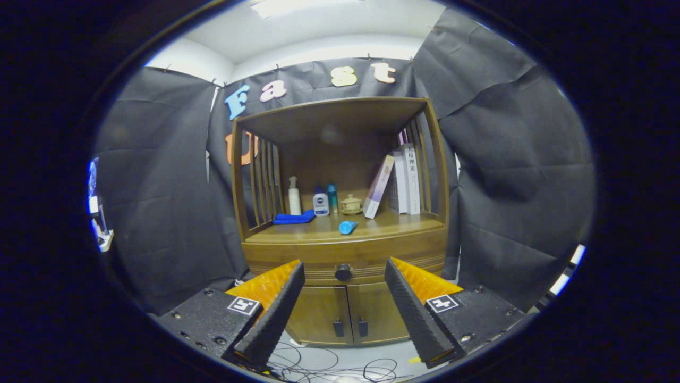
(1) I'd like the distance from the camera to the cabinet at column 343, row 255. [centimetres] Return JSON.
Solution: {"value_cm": 37.8}
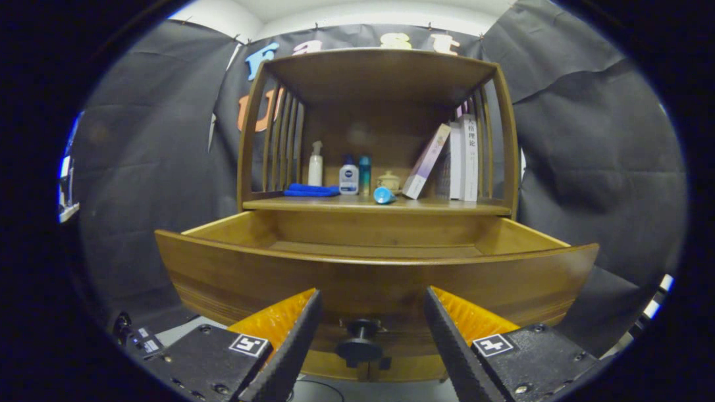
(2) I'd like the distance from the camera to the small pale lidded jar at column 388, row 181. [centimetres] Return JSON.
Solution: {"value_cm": 64.0}
